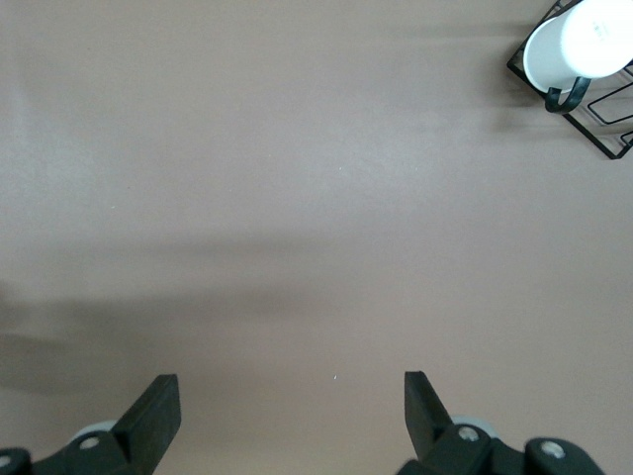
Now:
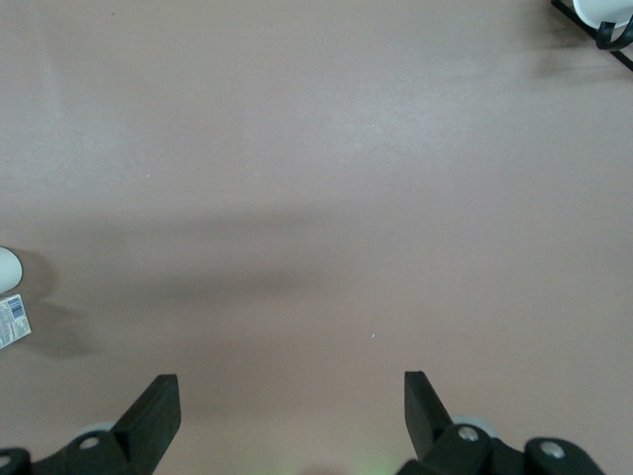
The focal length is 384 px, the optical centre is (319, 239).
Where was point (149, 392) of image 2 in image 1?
on the gripper
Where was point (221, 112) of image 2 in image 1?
[190, 148]
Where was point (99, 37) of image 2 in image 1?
[73, 69]
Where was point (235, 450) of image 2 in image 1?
out of view
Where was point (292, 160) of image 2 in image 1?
[259, 199]
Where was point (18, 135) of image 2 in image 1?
out of view
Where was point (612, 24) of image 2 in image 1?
[559, 90]
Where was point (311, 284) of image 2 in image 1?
[273, 323]
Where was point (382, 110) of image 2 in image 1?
[349, 154]
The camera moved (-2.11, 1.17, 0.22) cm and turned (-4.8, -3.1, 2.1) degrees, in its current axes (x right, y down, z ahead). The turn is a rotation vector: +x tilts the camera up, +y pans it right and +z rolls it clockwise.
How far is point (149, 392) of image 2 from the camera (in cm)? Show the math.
In image 1: it moves with the camera, so can't triangulate
Estimated depth ≈ 13.2 cm
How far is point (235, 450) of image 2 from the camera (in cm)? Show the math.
In image 1: out of view, so can't triangulate
Estimated depth ≈ 68.6 cm
